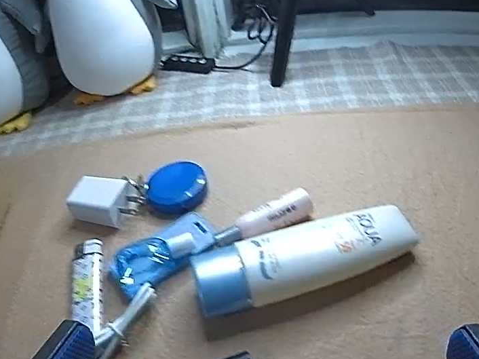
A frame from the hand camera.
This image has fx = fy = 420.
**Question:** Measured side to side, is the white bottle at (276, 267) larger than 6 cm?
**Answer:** Nope

